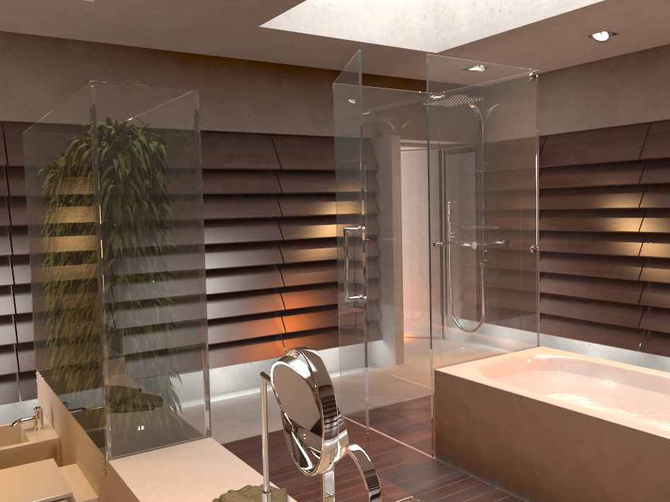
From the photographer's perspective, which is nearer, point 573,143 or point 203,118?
point 203,118

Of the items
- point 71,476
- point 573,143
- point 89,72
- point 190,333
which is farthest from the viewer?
point 573,143

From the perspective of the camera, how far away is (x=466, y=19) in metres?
4.34

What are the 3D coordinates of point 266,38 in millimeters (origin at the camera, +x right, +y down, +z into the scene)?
(-442, -1378, 4083)

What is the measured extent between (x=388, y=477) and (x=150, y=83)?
3118 mm

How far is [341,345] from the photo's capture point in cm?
414

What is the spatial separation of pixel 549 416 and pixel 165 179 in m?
1.97

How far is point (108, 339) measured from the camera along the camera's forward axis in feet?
6.57

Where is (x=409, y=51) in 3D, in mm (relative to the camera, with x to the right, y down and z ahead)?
(534, -1433, 4530)

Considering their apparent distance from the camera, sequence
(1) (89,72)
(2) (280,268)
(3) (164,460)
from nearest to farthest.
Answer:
(3) (164,460)
(1) (89,72)
(2) (280,268)

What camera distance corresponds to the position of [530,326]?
393 centimetres

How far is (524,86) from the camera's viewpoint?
3.80 metres

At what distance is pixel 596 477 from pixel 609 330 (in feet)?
9.54

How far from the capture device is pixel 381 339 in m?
4.41

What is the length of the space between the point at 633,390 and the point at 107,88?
9.49 feet

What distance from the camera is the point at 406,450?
3.63m

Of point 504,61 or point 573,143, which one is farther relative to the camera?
point 573,143

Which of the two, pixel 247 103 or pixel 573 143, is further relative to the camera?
pixel 573 143

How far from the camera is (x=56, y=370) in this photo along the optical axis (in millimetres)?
2722

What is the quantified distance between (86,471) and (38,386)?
1.05 metres

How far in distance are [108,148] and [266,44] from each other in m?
2.52

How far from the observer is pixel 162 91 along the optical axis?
6.76 ft

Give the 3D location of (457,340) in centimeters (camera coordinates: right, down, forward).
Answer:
(69, 50, 358)
